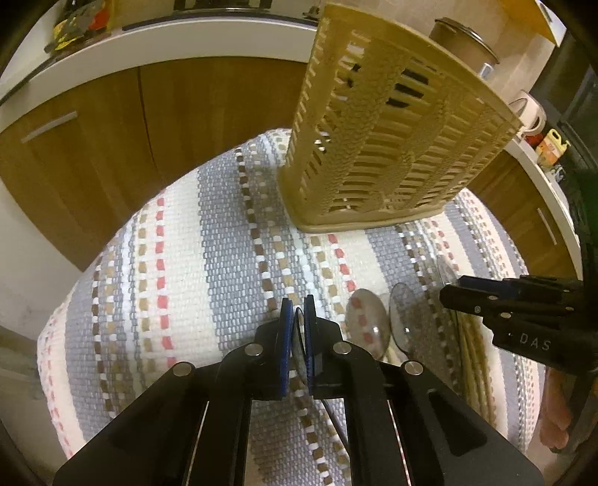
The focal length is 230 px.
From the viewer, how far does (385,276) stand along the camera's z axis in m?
0.170

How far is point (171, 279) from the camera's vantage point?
13.2 centimetres

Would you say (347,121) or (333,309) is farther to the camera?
(333,309)

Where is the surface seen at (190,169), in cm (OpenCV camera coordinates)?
(-19.1, -13.8, 35.8)

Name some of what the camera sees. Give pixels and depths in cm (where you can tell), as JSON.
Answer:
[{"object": "clear plastic spoon", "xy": [299, 329]}, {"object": "tan slotted plastic utensil basket", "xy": [385, 123], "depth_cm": 9.3}, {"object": "striped woven mat", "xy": [179, 239], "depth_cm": 14.6}]

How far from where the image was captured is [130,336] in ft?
0.355

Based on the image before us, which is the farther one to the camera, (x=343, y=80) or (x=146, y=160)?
(x=146, y=160)

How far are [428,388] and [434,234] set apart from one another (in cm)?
19.0

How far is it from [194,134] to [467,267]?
40.7 centimetres

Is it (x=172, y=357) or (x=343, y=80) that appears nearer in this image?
(x=343, y=80)

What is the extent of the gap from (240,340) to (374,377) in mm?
88

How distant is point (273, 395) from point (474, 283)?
7.05 inches

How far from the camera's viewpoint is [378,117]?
0.089m

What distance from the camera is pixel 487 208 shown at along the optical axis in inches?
10.69

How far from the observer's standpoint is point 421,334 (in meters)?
0.152

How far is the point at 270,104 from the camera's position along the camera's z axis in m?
0.288

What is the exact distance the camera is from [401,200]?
6.53 inches

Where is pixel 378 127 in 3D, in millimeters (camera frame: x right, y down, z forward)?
(38, -58, 95)
